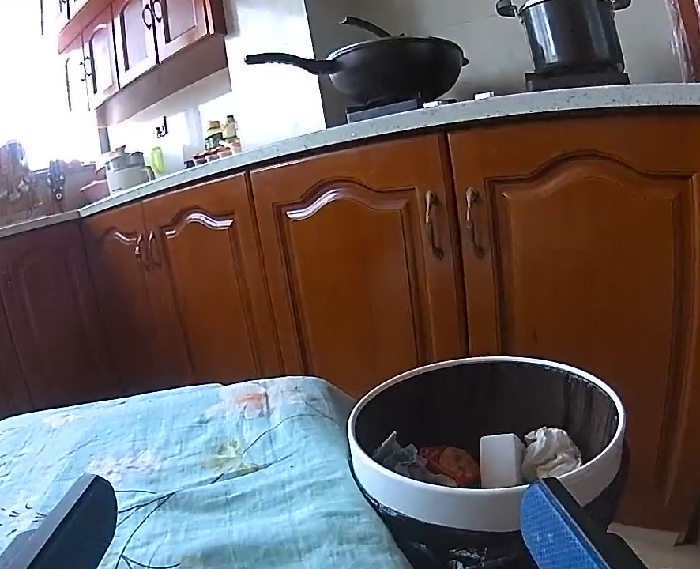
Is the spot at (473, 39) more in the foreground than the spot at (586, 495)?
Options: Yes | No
No
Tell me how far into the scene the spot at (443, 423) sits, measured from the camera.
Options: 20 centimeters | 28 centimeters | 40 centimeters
40 centimeters
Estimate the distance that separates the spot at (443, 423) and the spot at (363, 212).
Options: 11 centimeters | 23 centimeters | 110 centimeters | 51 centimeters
51 centimeters
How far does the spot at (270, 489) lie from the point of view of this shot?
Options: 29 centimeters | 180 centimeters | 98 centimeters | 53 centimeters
29 centimeters
